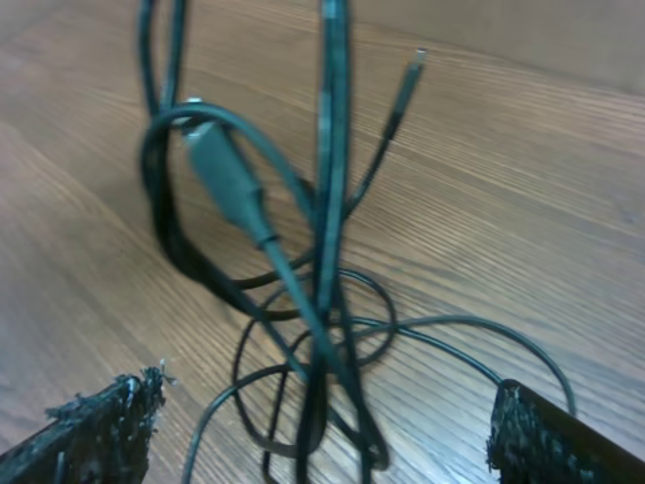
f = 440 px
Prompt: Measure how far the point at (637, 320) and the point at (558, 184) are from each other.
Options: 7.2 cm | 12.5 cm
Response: 12.5 cm

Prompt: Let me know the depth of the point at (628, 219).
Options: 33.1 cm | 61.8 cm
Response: 33.1 cm

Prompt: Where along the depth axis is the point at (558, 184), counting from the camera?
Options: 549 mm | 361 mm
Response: 361 mm

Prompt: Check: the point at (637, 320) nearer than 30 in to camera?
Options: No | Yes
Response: Yes

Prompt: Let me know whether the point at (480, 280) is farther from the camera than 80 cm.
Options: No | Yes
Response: No

